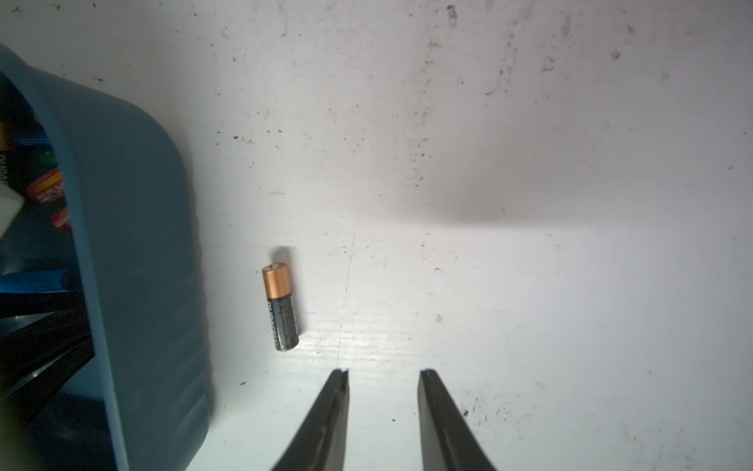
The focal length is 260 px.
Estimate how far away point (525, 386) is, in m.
0.161
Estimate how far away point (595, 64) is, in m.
0.126
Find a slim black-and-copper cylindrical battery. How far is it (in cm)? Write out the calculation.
Location: (275, 273)
Edge pixels: (274, 263), (289, 349)
Size in the image = √((289 - 274)² + (349 - 263)²) = 87 px
Physical size ≈ 4.9 cm
Depth = focal length · physical size / size in the image = 260 · 4.9 / 87 = 14.6 cm
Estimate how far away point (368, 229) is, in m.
0.150
